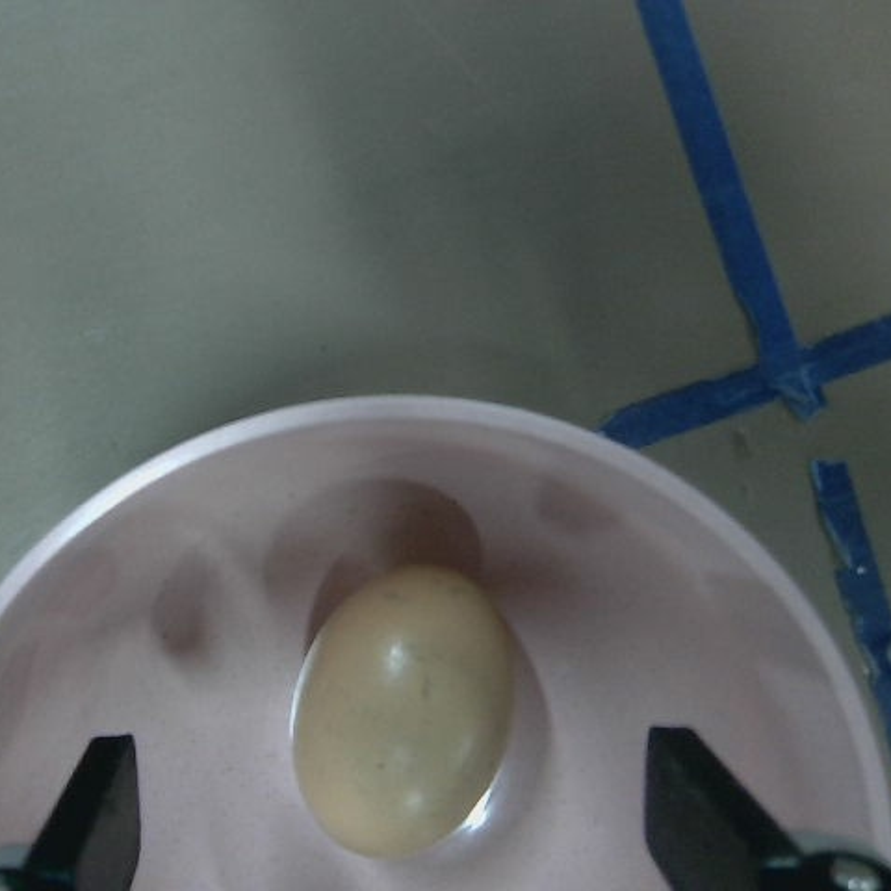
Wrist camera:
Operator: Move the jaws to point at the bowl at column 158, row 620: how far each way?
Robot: 0.046 m left, 0.019 m up
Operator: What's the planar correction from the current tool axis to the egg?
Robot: 0.003 m right, 0.011 m up
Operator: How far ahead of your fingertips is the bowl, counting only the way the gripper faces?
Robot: approximately 0.024 m
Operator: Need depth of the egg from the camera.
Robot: approximately 0.161 m
